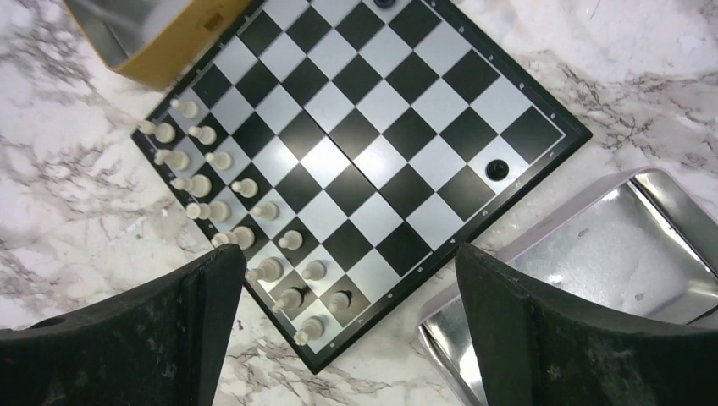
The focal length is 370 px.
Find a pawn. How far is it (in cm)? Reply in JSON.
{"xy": [290, 241], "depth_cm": 29.4}
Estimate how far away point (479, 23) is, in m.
0.295
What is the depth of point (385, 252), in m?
0.291
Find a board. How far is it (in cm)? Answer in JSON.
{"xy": [365, 101], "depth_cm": 29.7}
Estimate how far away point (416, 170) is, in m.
0.287
